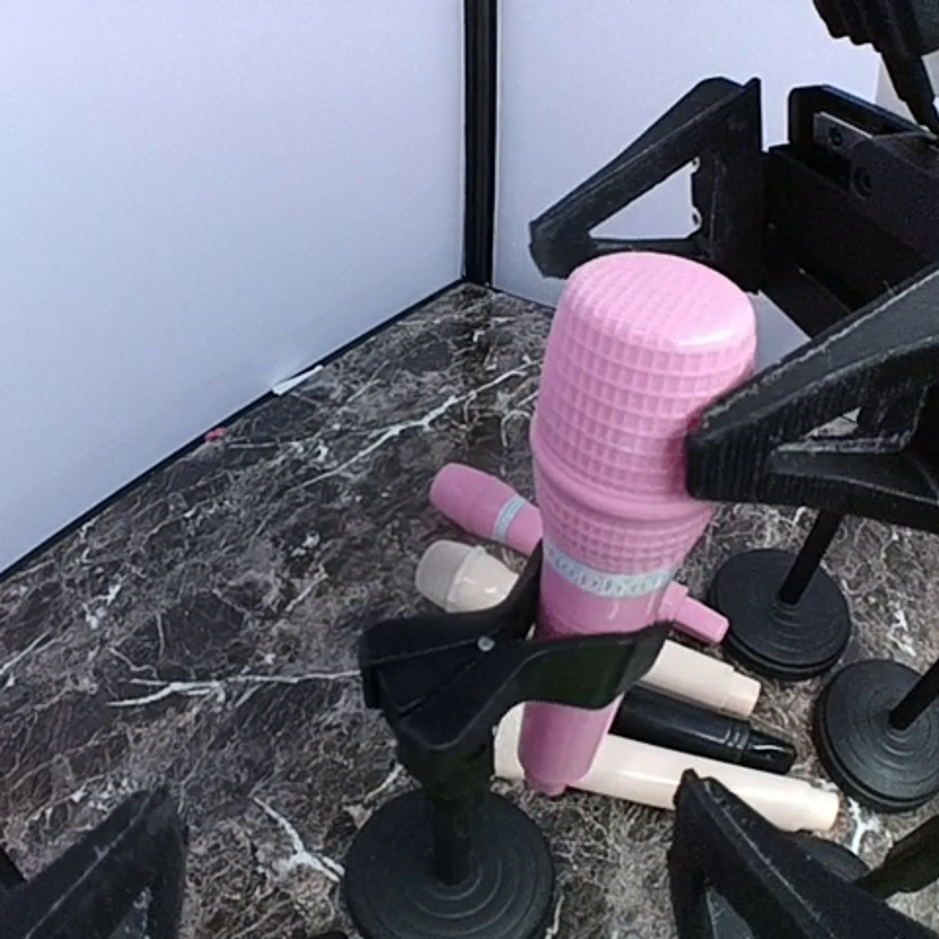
1. Looking at this frame, how far are the fingertips from the stand seen at <787, 611>?
40.6 centimeters
2. How far ahead along the tool axis is the pink microphone seen at <652, 331> from the TCP?
4.5 centimeters
3. How big is the sideways gap from the hand to the pink microphone seen at <652, 331>, and which way?
right 3.8 centimeters
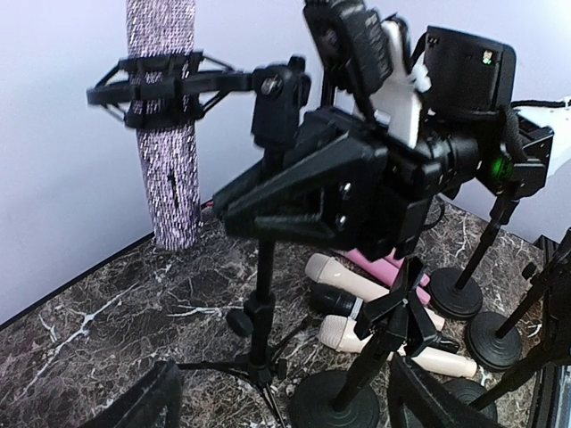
4. Looking at this frame, how far are the fingertips from the stand seen at <332, 409>?
27.5 centimeters
5. How far ahead along the tool axis is the glittery purple microphone from the TCP?
9.6 centimeters
6. How big is the sideways gap from the hand to the glittery purple microphone, and which way?
left 6.5 centimeters
